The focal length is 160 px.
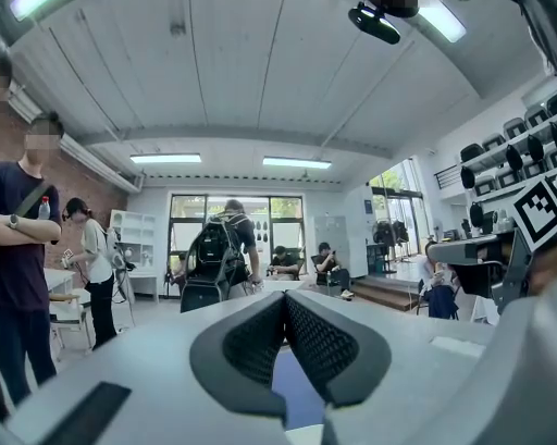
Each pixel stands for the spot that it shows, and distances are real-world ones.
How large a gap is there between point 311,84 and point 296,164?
1406 millimetres

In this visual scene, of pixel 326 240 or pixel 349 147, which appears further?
pixel 326 240

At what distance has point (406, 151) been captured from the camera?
2.605 metres

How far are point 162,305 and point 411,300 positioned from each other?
15.791 feet

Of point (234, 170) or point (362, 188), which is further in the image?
point (362, 188)

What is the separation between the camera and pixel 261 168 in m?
3.672

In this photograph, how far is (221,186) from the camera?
4.043 metres

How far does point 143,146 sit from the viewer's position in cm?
236.3

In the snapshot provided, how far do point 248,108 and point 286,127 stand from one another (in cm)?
69.0

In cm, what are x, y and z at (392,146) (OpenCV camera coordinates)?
(236.9, -155.3, 277.4)

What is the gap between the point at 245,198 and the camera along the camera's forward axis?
4.492 meters

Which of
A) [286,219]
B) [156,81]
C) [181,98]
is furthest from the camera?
[286,219]

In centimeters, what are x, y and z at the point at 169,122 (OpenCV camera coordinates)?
(-164.7, -144.5, 193.9)

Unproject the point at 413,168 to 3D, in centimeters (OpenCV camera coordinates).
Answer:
(656.1, -252.1, 628.4)

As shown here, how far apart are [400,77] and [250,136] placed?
2.224 meters

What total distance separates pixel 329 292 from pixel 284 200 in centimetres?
275.4

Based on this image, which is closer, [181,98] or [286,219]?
[181,98]

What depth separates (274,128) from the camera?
2.345 meters

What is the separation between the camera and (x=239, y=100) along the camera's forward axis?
174.7 cm

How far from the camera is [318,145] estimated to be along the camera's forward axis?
2551 mm

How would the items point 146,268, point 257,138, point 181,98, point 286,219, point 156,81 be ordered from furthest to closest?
point 286,219
point 146,268
point 257,138
point 181,98
point 156,81

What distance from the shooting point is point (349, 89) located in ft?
5.119

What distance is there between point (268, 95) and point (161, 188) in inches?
146.12
